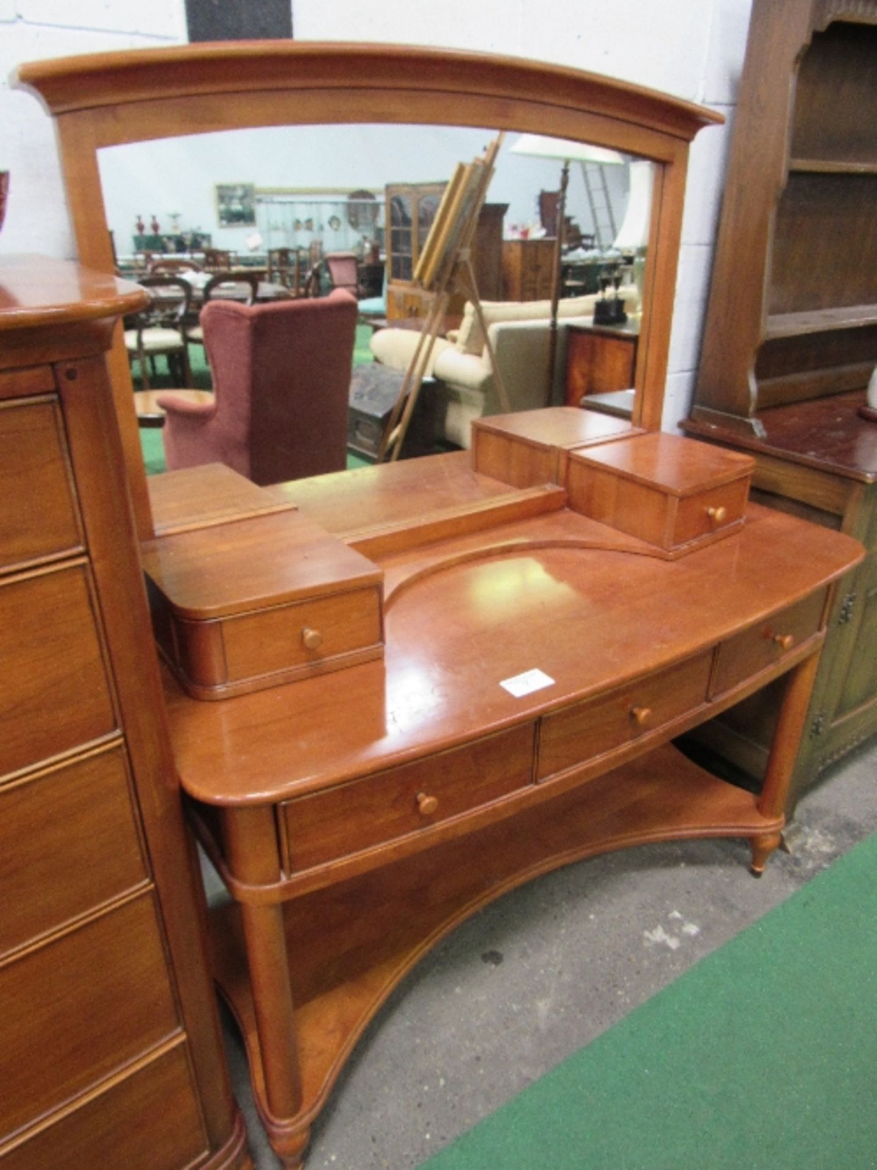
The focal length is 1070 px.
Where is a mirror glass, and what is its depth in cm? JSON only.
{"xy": [389, 213], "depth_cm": 206.9}
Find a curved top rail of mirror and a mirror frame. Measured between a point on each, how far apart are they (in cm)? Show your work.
Curved top rail of mirror: at (354, 82), depth ≈ 186.4 cm
Mirror frame: at (361, 94), depth ≈ 188.5 cm
Difference across the image ≈ 1.5 cm
Depth difference = 188.5 - 186.4 = 2.1 cm
Total distance = √(difference across the image² + depth difference²) = √(1.5² + 2.1²) = 2.6 cm
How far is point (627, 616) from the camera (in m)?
2.013
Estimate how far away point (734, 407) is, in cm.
271.9
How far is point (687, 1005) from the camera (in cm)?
232.2
